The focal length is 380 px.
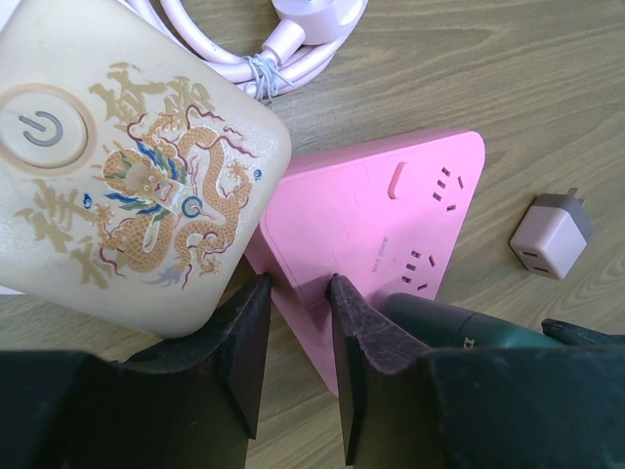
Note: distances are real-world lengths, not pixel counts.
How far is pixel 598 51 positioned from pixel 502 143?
0.120m

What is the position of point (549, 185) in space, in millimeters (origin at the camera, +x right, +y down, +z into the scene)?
(168, -39, 272)

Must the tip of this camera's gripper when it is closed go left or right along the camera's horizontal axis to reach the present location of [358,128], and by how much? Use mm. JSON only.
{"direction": "right", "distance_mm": 28}

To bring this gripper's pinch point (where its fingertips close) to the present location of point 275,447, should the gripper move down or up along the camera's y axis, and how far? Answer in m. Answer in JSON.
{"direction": "down", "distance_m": 0.092}

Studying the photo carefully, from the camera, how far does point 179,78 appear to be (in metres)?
0.081

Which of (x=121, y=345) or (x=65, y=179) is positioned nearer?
(x=65, y=179)

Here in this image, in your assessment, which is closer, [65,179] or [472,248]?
[65,179]

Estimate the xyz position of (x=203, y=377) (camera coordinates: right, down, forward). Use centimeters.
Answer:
(-1.8, 2.2, 6.2)

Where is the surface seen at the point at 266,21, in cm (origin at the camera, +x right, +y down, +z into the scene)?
(-2.2, -9.6, 16.7)

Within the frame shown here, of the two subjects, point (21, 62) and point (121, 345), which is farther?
point (121, 345)

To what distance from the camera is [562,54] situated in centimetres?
26.0

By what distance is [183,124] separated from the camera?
0.269 feet

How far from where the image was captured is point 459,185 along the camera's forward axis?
0.613ft

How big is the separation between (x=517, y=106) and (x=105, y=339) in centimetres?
26.8

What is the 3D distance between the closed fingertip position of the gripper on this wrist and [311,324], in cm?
1.8

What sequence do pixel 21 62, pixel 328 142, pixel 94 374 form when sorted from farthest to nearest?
pixel 328 142 > pixel 21 62 > pixel 94 374

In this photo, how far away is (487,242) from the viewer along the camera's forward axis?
25.1 centimetres

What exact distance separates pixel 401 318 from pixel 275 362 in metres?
0.073

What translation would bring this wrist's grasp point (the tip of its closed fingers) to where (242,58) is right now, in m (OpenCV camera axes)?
(-0.023, -0.090, 0.004)

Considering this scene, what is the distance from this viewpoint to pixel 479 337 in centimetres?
12.2

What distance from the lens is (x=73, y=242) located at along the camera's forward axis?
0.245 feet

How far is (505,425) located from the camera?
30 millimetres

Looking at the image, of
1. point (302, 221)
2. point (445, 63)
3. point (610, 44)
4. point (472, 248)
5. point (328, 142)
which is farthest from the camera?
point (610, 44)

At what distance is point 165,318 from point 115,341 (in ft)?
0.292

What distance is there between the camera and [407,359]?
0.237 feet

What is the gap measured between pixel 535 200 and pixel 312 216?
0.199 m
